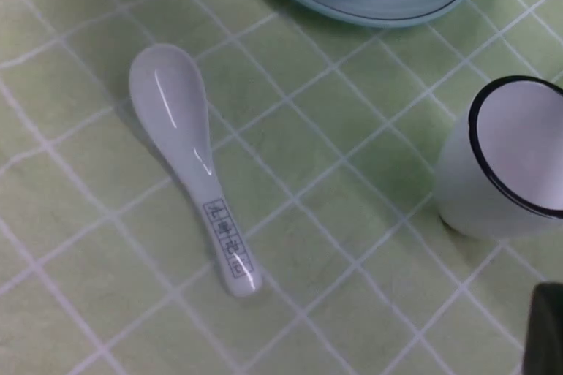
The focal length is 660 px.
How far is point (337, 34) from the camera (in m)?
0.430
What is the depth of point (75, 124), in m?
0.354
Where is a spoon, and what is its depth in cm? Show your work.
Pixel: (166, 83)
Edges: (153, 45), (227, 288)
Size in pixels = √((227 − 153)² + (288 − 45)²) = 254 px
True size ≈ 13.3 cm
Distance from the camera = focal length × true size / size in pixels = 660 × 13.3 / 254 = 34.6 cm
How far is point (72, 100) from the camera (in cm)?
36.0
